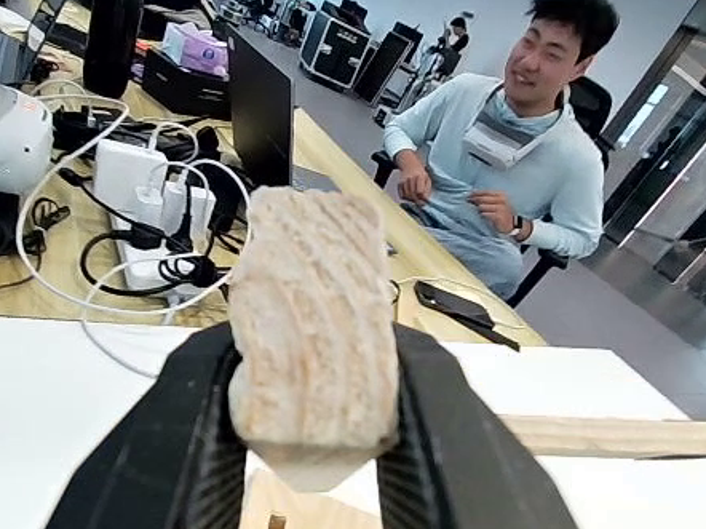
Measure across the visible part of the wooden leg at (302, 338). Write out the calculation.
True size ≈ 2.4 cm
Endpoints: (236, 340), (395, 337)
Size in pixels = √((395 − 236)² + (340 − 337)²) = 159 px
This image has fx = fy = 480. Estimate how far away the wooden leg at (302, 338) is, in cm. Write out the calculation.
Distance from the camera = focal length × true size / size in pixels = 480 × 2.4 / 159 = 7.2 cm
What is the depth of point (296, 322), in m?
0.07
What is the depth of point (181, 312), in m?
0.55
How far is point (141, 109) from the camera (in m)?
1.01
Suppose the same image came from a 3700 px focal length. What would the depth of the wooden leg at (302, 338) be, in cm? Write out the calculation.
Distance from the camera = focal length × true size / size in pixels = 3700 × 2.4 / 159 = 55.8 cm
